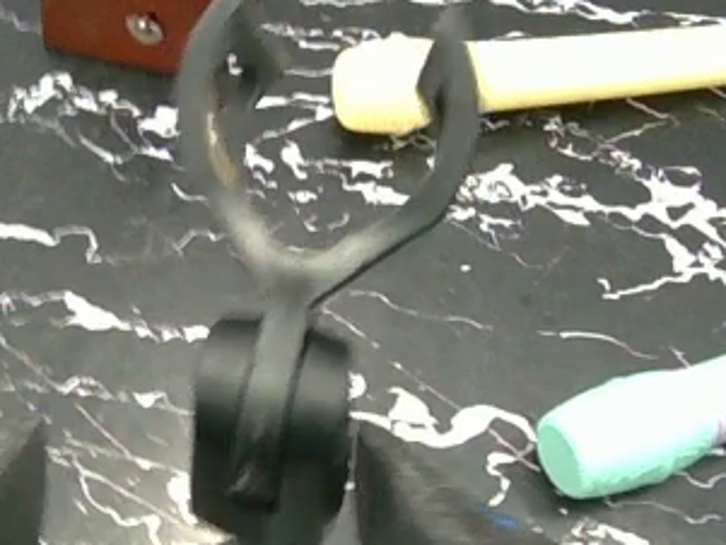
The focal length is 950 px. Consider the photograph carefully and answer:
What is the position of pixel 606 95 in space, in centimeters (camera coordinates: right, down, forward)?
(12.6, -9.3, 53.1)

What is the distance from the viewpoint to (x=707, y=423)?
1.339ft

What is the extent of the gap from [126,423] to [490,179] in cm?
22.7

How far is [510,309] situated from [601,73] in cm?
14.3

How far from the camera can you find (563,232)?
49.6 centimetres

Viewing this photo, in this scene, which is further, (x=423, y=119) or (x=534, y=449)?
(x=423, y=119)

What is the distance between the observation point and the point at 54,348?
43.0 cm

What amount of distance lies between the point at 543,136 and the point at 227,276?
0.618ft

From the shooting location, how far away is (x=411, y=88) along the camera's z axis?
1.588 ft

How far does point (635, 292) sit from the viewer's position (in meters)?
0.482

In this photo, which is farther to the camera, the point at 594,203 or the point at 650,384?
the point at 594,203

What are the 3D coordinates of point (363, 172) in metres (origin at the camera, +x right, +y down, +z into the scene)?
(-0.001, -0.052, 0.503)

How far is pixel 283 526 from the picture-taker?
151 mm

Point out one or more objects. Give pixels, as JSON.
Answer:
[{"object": "stand", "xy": [271, 442]}]

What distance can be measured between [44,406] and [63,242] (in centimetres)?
9.0

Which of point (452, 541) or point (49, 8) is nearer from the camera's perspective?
point (452, 541)

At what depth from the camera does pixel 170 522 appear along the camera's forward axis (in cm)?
39.3

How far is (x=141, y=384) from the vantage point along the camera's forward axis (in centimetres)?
42.5
